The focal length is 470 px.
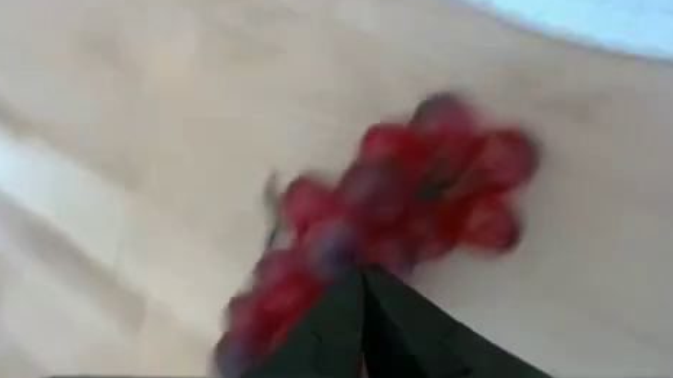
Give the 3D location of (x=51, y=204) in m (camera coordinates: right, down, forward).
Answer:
(-0.141, 0.008, 0.224)

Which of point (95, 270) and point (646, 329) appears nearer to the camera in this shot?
point (646, 329)

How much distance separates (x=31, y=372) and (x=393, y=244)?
261 millimetres

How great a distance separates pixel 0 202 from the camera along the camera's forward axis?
24.1 cm

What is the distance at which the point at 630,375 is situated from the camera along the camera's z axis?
135 mm

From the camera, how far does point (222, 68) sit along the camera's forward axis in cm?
16.7

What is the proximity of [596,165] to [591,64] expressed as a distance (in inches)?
1.03

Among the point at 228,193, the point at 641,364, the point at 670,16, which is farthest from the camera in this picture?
the point at 228,193

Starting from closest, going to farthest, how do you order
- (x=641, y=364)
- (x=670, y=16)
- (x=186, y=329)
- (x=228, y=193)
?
(x=670, y=16), (x=641, y=364), (x=228, y=193), (x=186, y=329)

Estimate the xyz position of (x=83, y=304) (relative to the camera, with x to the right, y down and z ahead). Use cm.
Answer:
(-13.0, 5.9, 23.1)

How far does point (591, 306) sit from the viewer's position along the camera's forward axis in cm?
13.5

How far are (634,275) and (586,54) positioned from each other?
6.1 centimetres

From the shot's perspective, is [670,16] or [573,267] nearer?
[670,16]

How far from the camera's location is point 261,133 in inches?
6.55

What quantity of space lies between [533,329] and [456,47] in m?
0.087

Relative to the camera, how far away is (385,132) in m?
0.138

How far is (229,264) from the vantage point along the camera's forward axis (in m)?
0.186

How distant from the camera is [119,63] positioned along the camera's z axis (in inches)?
7.31

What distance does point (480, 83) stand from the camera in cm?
13.4

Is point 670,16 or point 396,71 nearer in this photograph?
point 670,16

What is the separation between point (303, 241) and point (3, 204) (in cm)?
20.2

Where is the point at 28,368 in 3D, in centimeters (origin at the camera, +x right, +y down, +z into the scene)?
(-18.5, 10.8, 26.8)

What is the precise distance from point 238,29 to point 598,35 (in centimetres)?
10.8
